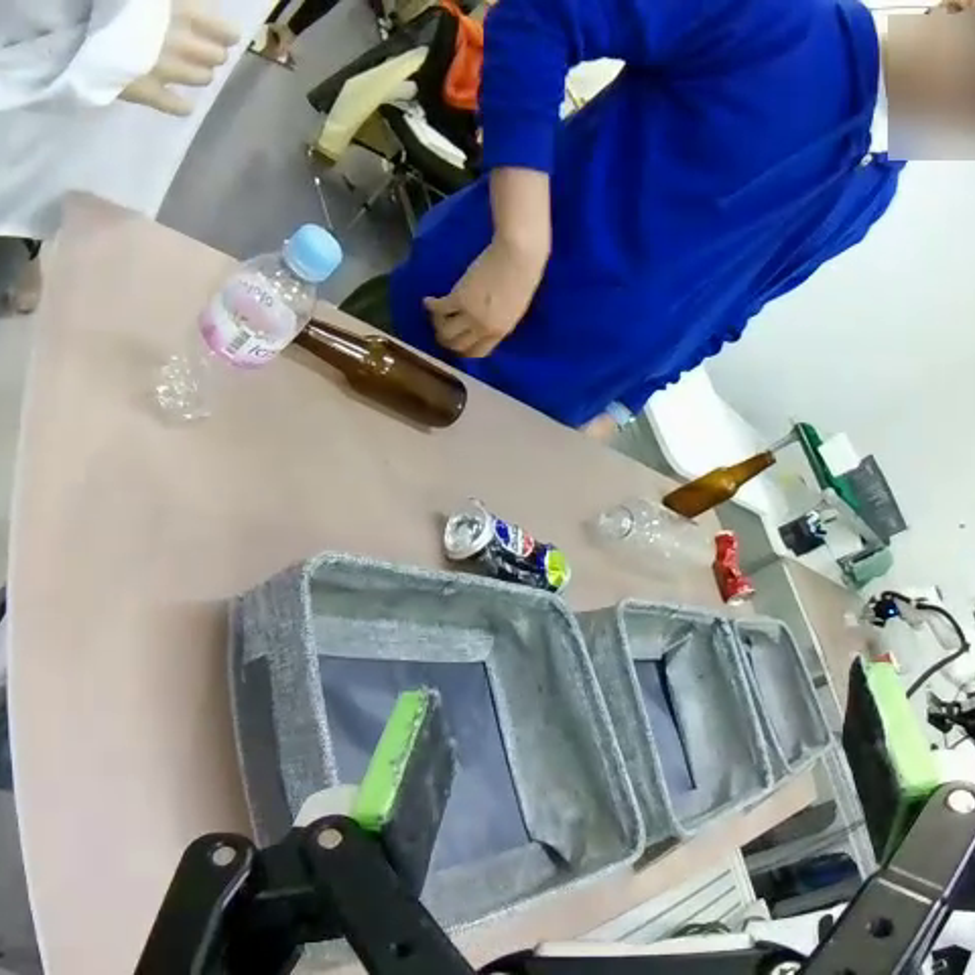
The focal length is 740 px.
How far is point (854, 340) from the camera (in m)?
3.193
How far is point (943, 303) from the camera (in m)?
2.955
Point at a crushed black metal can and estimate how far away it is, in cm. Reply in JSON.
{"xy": [482, 539], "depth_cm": 62.3}
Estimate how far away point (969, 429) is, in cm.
309.6
